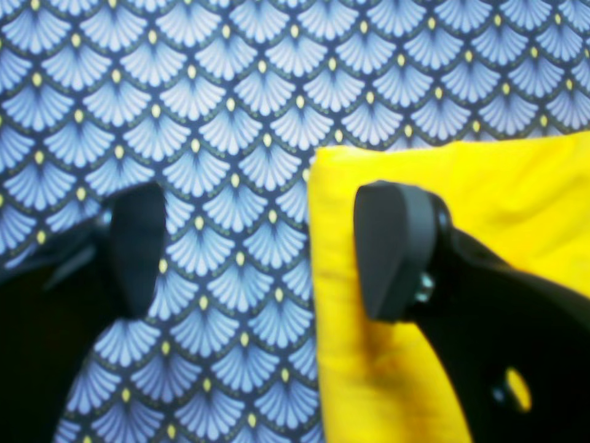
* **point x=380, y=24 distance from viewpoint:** 18.9 centimetres.
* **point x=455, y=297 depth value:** 7.9 centimetres.
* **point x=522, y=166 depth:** 16.1 centimetres.
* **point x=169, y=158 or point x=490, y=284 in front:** Point x=490, y=284.
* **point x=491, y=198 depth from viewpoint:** 15.9 centimetres.
